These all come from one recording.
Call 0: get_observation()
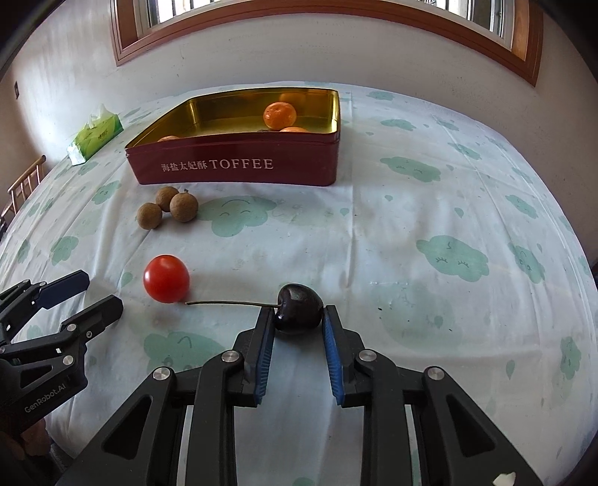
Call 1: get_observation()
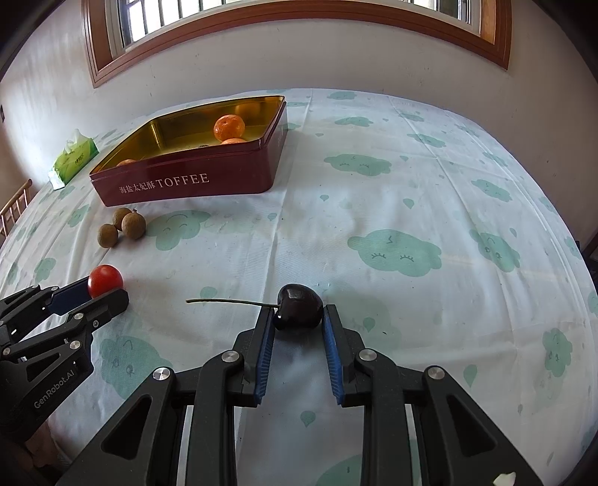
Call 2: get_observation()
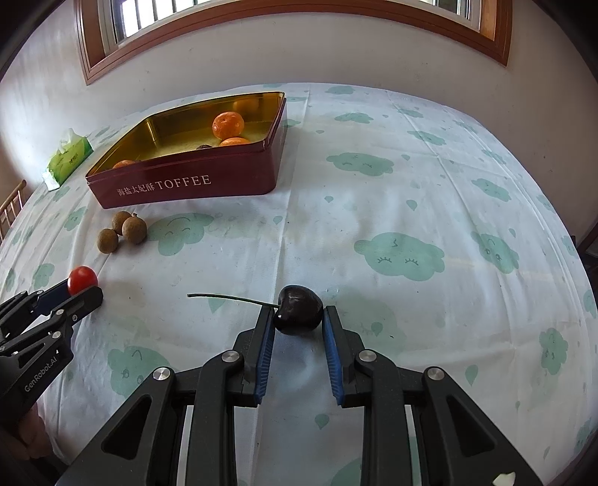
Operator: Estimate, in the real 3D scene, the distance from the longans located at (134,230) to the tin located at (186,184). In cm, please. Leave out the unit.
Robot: 6.4
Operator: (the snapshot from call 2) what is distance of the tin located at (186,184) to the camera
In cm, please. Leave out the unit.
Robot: 18.9
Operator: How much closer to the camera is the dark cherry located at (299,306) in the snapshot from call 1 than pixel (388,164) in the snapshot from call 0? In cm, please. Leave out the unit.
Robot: 11.5
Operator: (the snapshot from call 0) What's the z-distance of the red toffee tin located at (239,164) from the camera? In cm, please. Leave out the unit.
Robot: 19.1
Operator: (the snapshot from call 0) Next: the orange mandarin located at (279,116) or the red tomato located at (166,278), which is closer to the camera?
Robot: red tomato
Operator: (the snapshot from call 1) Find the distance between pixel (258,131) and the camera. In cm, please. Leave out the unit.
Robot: 29.5
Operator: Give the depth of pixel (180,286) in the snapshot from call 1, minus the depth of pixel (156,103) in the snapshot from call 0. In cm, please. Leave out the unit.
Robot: -32.9
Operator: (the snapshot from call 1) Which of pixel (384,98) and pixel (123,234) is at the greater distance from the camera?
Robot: pixel (384,98)
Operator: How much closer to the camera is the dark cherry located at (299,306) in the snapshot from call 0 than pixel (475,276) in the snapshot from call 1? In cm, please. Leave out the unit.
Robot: 2.7
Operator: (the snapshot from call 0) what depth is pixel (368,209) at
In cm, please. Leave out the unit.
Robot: 18.1
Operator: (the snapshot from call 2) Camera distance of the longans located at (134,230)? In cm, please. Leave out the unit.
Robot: 16.0
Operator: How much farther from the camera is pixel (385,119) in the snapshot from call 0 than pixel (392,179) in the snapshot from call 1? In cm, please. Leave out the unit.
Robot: 10.2
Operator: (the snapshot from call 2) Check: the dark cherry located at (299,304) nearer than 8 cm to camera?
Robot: no
